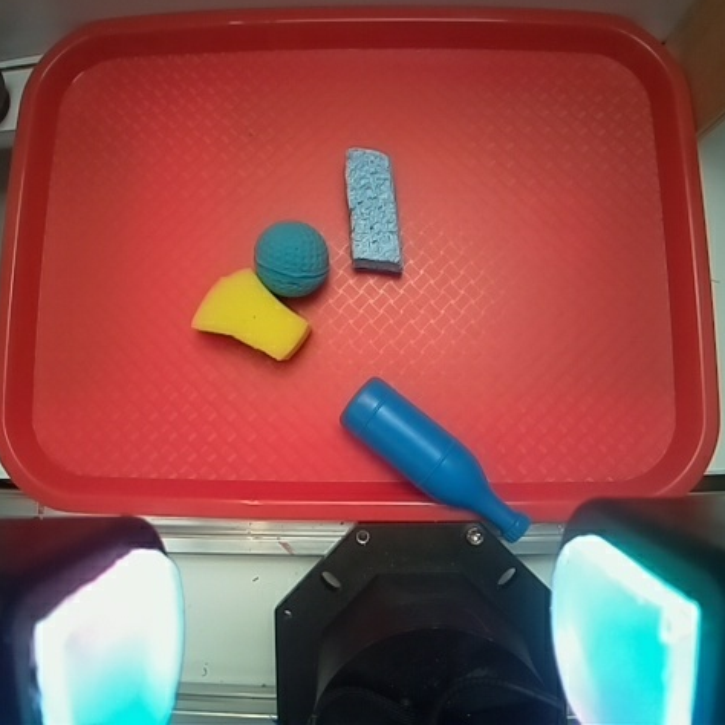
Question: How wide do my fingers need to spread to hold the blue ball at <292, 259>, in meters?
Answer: 0.039 m

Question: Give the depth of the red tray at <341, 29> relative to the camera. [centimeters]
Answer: 30.9 cm

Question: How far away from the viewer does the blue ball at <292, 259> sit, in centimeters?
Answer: 27.1 cm

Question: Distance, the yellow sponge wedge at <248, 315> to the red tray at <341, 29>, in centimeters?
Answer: 19.6 cm

